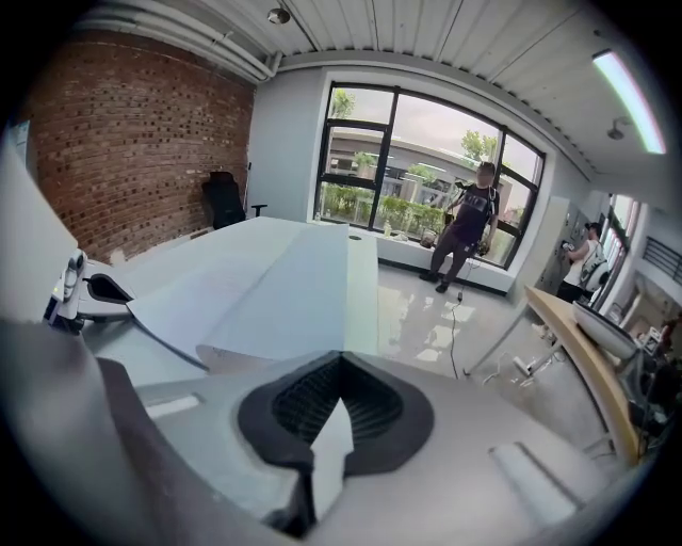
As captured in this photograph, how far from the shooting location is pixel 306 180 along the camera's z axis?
208.6 cm

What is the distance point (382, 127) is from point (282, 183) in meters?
1.63

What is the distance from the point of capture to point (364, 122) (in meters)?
1.73

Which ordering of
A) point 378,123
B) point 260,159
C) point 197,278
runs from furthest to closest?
point 260,159 > point 378,123 > point 197,278

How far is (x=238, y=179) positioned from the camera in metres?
1.99

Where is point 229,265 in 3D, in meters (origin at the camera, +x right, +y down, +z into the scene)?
(-0.260, -0.014, 0.325)

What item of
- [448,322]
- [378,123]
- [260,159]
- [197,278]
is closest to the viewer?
[197,278]

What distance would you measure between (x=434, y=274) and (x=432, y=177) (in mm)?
1419

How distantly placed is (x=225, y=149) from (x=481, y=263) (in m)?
4.16

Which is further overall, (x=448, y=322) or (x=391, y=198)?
(x=391, y=198)

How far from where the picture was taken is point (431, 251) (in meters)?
2.12

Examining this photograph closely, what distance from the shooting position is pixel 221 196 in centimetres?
154.0

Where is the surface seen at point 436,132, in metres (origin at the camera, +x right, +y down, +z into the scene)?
(1.323, -1.956, 1.647)

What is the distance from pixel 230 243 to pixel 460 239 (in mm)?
2109

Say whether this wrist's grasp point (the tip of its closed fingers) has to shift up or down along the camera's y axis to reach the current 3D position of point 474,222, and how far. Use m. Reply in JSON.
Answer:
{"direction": "up", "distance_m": 0.600}

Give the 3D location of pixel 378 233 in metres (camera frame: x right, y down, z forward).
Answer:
(0.547, -0.578, 2.353)

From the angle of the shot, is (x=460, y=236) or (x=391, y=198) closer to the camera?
(x=460, y=236)

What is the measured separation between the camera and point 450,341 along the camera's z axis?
4.068 feet

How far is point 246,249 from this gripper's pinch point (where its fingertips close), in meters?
0.41

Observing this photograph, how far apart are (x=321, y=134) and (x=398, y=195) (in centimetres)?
143.0

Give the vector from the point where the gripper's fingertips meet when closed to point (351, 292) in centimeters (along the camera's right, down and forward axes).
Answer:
(2.4, -1.0, 21.3)

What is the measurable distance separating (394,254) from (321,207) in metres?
1.38

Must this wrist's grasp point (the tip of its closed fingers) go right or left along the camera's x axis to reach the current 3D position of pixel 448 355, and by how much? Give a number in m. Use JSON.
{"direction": "right", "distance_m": 0.889}

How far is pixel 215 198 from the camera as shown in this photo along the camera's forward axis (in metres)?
1.48

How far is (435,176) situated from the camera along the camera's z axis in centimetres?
195.3

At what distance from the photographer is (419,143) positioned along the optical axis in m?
1.78

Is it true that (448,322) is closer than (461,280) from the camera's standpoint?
Yes
